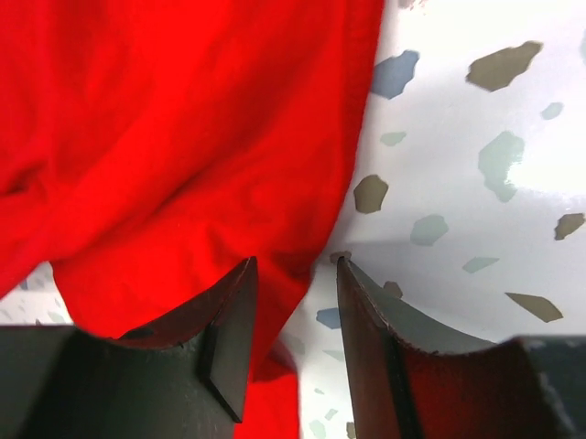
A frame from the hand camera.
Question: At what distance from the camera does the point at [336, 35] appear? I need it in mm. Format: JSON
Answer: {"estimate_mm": 115}

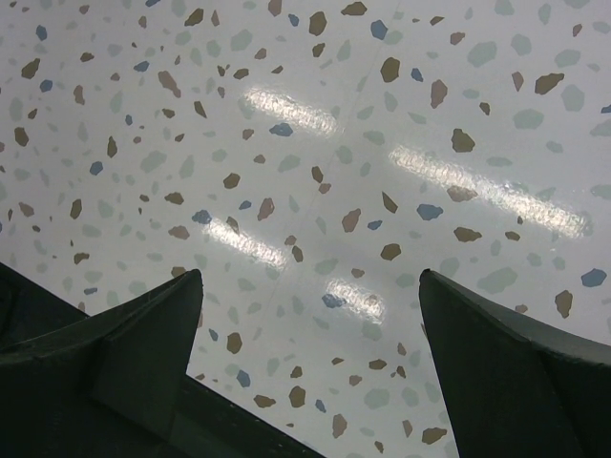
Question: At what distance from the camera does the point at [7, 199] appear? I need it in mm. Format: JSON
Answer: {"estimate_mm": 380}

